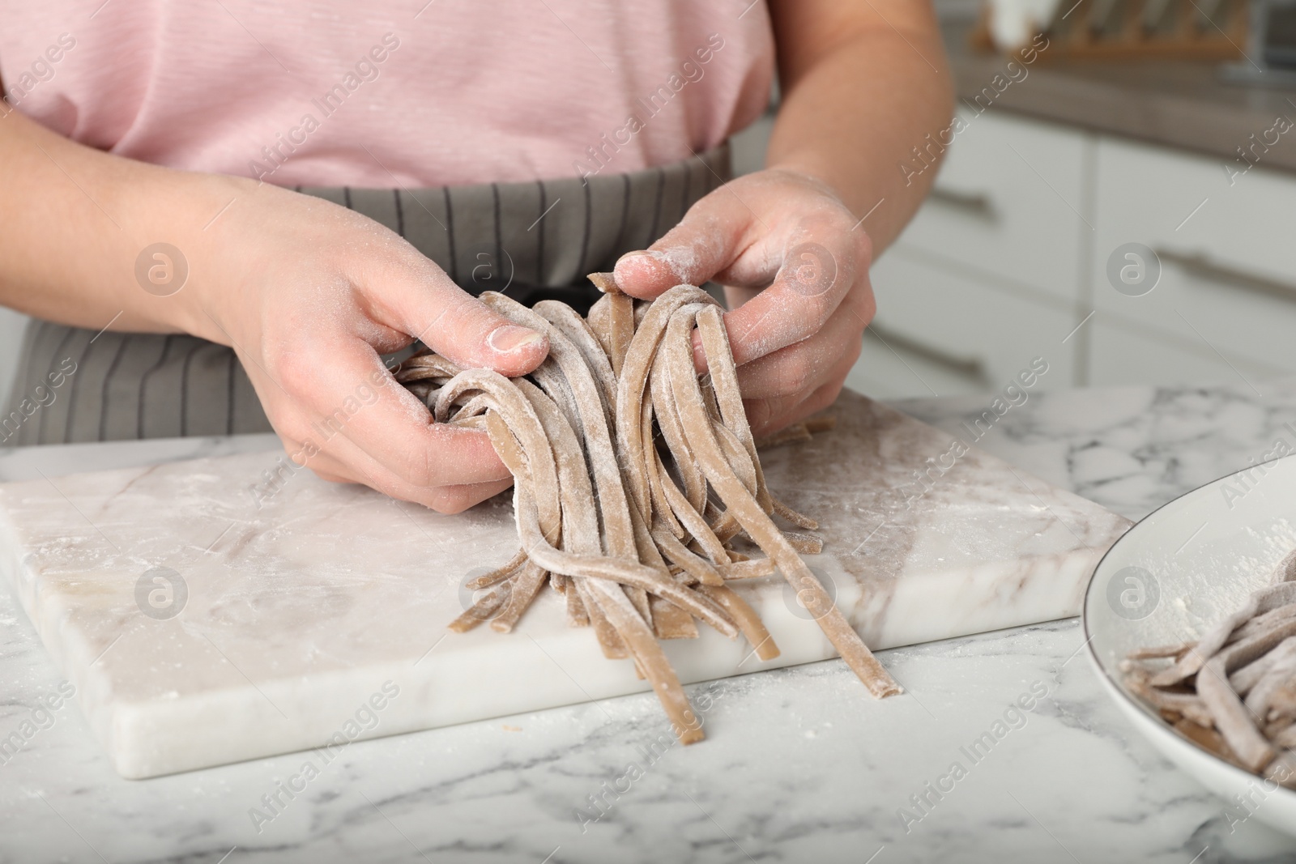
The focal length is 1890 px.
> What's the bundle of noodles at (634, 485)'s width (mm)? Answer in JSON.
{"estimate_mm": 151}
